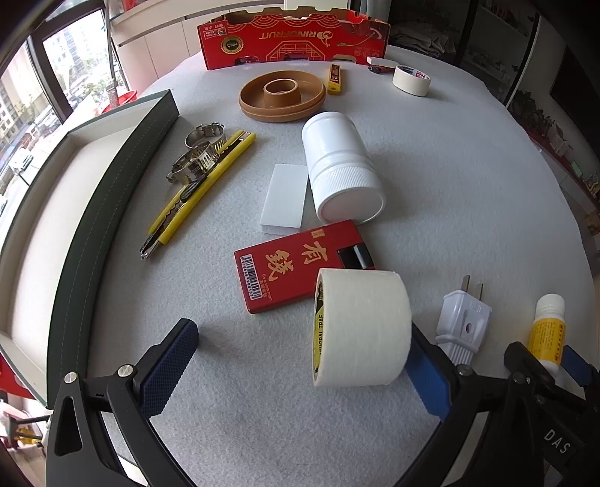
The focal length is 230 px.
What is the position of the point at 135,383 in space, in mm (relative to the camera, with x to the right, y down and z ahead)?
(-55, 45, 57)

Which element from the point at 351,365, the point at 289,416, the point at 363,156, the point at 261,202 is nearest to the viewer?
the point at 351,365

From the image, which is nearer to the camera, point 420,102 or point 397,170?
point 397,170

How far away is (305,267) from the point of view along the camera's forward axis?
0.375ft

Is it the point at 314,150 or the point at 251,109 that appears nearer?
the point at 314,150

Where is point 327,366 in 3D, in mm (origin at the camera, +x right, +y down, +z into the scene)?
(11, 37, 71)

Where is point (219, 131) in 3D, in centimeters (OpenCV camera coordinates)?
(-6.5, -10.9, 17.2)

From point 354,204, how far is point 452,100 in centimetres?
32.8

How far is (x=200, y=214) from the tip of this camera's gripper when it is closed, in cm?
8.8

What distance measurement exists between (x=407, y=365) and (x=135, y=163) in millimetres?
230

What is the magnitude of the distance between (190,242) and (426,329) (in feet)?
0.486

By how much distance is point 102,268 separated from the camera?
122 mm

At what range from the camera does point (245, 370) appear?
0.102 meters

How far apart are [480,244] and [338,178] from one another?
0.123 meters

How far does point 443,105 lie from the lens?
22.1cm

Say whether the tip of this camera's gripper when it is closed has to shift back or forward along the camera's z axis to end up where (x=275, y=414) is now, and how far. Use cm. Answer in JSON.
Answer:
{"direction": "back", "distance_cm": 3.7}

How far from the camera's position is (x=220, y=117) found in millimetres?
190

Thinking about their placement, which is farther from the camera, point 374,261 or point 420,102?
point 420,102

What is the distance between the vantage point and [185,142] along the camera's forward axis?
0.160 meters

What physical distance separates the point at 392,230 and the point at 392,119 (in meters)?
0.141

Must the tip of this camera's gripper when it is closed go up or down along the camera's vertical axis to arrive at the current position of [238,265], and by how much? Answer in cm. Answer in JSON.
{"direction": "up", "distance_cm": 3.0}

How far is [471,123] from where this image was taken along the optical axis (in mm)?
209

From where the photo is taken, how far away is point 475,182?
0.158 metres

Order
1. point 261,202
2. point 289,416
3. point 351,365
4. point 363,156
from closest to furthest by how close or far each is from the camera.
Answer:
point 351,365
point 289,416
point 363,156
point 261,202

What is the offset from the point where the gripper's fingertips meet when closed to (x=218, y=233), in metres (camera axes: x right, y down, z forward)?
(-0.046, -0.049, 0.004)

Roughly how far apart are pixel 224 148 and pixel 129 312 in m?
0.134

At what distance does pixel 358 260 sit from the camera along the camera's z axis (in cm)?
11.6
